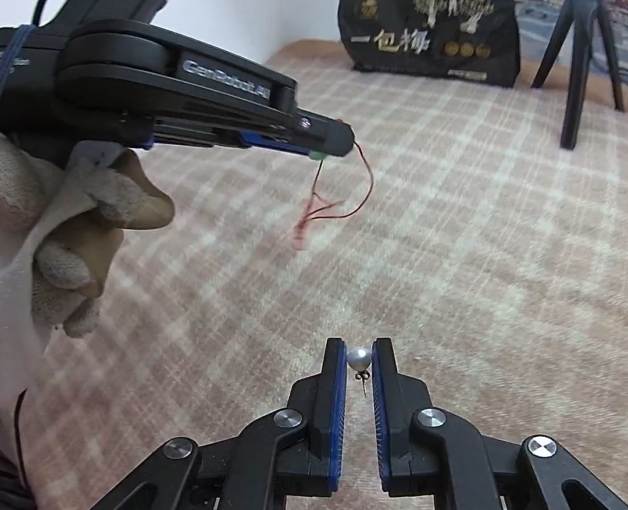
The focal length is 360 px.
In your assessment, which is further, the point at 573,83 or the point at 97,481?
the point at 573,83

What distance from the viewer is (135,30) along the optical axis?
3.06 inches

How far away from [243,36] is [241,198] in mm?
368

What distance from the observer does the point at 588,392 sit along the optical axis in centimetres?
13.6

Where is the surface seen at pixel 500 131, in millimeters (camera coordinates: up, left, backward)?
(120, -175, -294)

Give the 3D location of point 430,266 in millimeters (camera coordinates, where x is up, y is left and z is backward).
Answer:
(-7, -74, -220)

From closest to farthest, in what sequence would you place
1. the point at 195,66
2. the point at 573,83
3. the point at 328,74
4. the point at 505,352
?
the point at 195,66 → the point at 505,352 → the point at 573,83 → the point at 328,74

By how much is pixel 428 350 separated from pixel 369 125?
0.249 meters

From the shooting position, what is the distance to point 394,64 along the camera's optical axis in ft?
1.350

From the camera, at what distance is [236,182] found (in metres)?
0.337

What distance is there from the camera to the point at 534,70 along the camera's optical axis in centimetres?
36.5

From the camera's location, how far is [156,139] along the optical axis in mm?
169

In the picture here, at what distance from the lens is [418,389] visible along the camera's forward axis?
8.8cm

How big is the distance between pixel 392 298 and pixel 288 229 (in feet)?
0.338

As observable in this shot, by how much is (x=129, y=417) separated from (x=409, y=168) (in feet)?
0.954

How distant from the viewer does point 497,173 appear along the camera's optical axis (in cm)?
25.8

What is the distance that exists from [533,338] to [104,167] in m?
0.221

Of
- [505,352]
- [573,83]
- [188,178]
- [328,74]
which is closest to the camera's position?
[505,352]

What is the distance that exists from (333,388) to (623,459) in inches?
6.37

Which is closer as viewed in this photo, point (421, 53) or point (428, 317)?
point (428, 317)

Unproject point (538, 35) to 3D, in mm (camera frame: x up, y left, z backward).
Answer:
(422, -409, -484)

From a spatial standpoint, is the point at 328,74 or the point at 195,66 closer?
the point at 195,66

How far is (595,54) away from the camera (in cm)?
41.3
